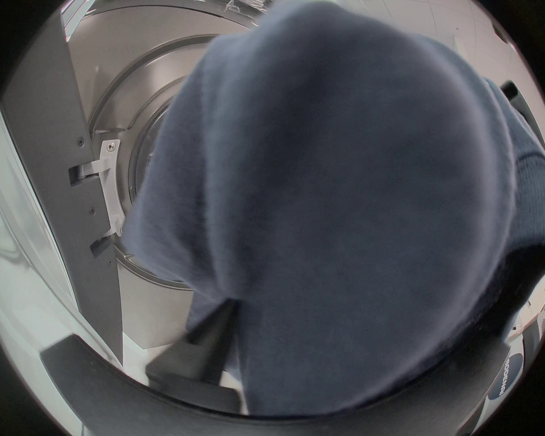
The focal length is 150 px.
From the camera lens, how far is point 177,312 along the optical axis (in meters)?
0.265

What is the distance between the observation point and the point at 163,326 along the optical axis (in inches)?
10.07

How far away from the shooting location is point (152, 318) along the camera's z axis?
0.741ft

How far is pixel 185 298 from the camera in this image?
10.36 inches

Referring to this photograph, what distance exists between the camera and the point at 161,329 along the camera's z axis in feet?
0.834

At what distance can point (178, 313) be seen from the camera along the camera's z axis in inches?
10.57

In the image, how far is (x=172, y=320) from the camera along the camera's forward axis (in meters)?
0.266
